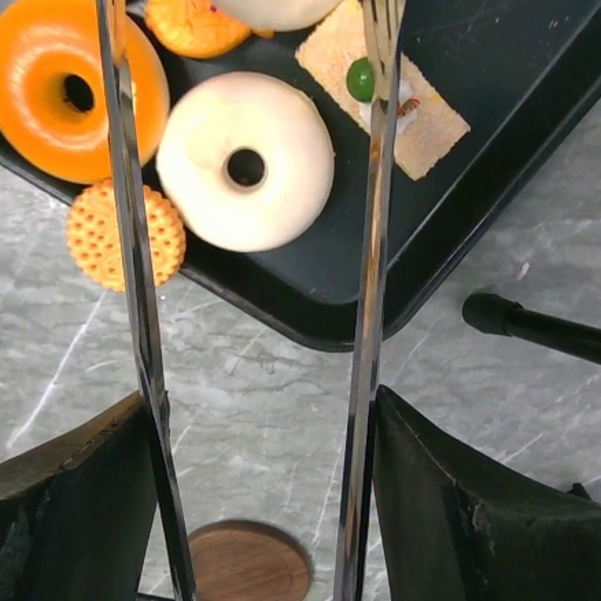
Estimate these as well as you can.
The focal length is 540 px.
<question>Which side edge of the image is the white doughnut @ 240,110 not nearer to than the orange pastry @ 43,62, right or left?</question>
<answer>Left</answer>
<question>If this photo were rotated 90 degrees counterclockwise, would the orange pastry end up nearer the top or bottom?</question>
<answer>Bottom</answer>
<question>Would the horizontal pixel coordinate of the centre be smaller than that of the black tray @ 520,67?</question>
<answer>Yes</answer>
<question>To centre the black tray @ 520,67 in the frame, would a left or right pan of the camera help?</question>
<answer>Right</answer>
